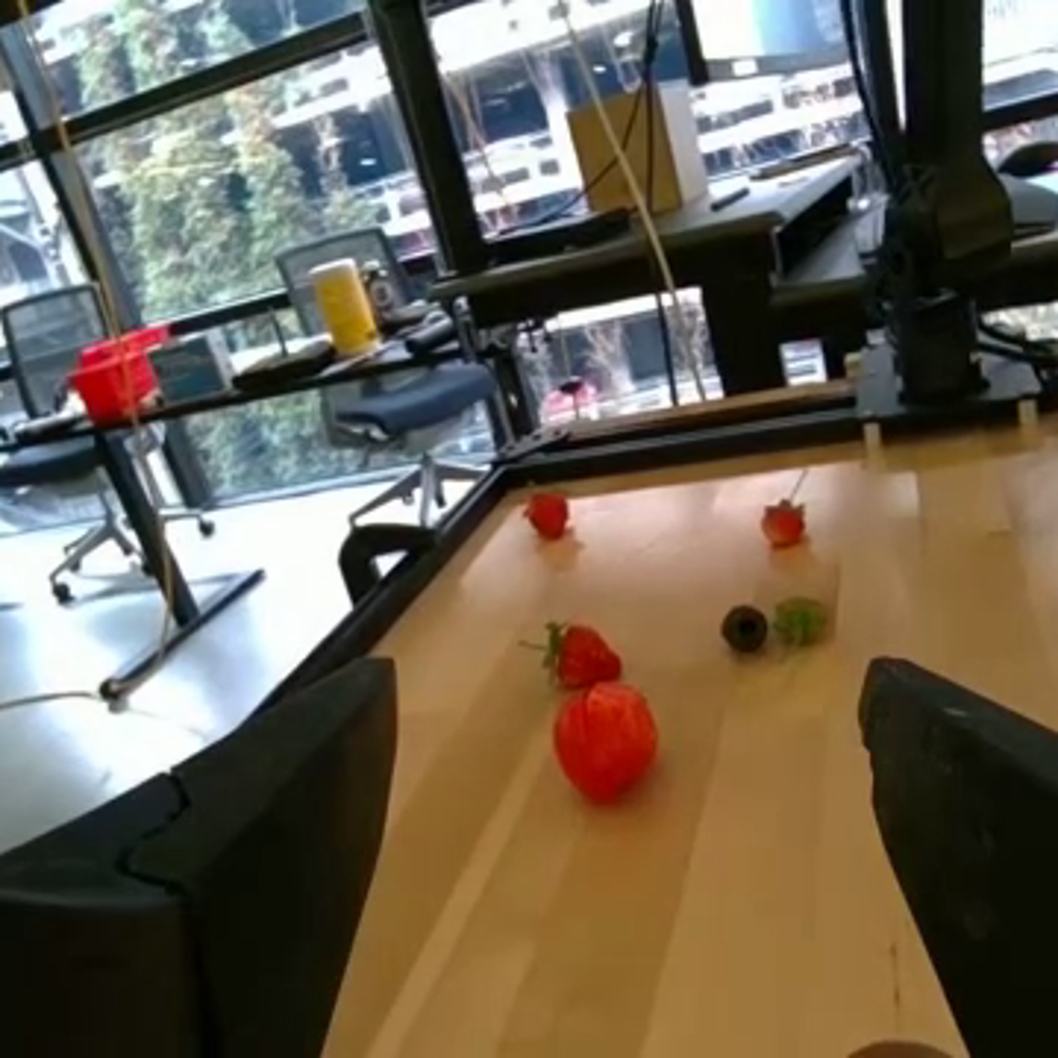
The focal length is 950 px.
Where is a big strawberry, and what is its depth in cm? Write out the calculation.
Location: (583, 659)
Endpoints: (545, 656), (618, 656)
Size in pixels = 618 - 545 = 73 px
True size: about 3.9 cm
Distance from the camera = focal length * true size / size in pixels = 950 * 3.9 / 73 = 50.8 cm
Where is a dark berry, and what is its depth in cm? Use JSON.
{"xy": [747, 627], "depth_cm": 50.5}
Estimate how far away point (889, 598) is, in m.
0.506
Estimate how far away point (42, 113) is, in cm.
339.0
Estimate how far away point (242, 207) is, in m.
3.365
